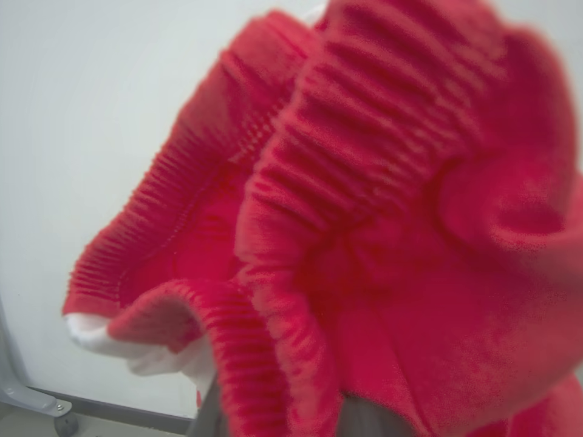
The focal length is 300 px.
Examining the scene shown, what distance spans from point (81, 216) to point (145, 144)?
0.724 feet

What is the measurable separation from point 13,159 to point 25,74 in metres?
0.176

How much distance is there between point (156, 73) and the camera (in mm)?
542

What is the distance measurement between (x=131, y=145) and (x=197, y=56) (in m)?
0.205

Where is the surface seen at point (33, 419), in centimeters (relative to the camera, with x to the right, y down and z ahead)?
(-65.7, 50.8, 72.8)

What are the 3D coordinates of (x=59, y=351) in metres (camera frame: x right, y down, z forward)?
(-0.571, 0.327, 0.731)

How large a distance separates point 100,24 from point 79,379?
786 mm

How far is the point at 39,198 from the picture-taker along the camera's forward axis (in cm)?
65.7

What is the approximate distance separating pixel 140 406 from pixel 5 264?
0.464 metres

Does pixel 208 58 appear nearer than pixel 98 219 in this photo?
Yes

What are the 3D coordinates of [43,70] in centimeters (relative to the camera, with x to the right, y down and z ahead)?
(-46.4, -27.8, 59.1)

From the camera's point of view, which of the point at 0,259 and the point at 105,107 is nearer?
the point at 105,107

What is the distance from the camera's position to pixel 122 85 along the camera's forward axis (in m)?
0.562

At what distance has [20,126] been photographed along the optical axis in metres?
0.632

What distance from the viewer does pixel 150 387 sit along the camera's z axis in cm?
69.1

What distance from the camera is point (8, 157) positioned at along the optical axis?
65.6cm

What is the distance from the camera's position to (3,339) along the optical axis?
0.743 meters

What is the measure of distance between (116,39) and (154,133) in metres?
0.163

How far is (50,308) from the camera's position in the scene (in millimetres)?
709

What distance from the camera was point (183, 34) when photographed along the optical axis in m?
0.517

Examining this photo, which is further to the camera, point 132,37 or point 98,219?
point 98,219
